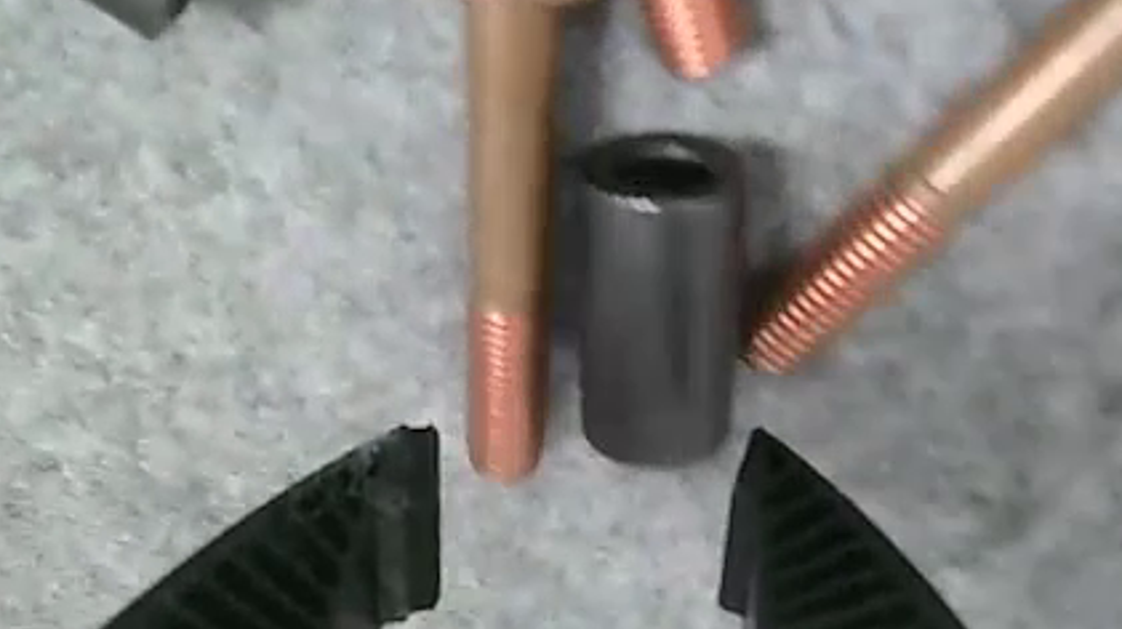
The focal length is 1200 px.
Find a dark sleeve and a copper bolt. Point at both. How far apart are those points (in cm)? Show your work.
Dark sleeve: at (662, 297), depth ≈ 12.7 cm
Copper bolt: at (510, 190), depth ≈ 12.7 cm
Difference across the image ≈ 2.0 cm
Depth difference = 12.7 − 12.7 = 0.0 cm
Distance = √(difference across the image² + depth difference²) = √(2.0² + 0.0²) = 2.0 cm
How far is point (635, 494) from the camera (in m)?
0.16
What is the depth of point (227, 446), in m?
0.16
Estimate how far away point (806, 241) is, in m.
0.14
